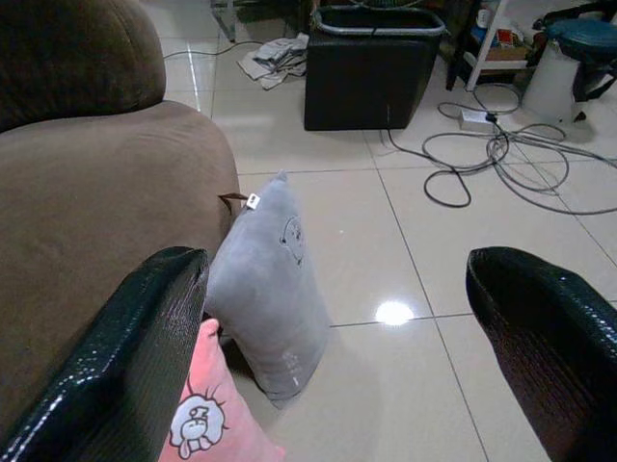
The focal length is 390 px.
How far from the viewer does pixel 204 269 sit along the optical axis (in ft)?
0.341

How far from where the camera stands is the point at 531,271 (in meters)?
0.080

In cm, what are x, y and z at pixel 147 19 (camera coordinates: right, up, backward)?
(-30.0, 39.9, -75.1)

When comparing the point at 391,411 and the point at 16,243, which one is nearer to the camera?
the point at 16,243

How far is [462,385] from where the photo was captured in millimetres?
810

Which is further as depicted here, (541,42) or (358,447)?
(541,42)

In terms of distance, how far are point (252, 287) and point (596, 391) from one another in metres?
0.508

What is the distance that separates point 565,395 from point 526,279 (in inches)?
0.84

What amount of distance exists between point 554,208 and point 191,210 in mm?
1088

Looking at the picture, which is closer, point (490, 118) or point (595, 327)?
point (595, 327)

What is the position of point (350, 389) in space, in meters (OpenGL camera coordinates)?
(0.090, -0.324, -0.796)

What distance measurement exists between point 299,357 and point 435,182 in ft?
2.546

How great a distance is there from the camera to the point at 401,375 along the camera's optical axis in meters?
0.818

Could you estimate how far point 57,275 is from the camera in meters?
0.483

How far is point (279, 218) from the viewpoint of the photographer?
62.9 centimetres

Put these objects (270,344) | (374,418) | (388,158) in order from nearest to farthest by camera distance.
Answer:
(270,344), (374,418), (388,158)

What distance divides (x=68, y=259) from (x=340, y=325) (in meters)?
0.573

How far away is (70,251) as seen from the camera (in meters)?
0.505

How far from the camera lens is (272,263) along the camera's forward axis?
1.927 feet

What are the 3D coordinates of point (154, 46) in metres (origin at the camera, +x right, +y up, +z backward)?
(-0.295, 0.357, -0.770)

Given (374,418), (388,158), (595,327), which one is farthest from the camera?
(388,158)

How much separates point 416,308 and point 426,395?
0.657 ft

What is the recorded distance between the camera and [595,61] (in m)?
1.287
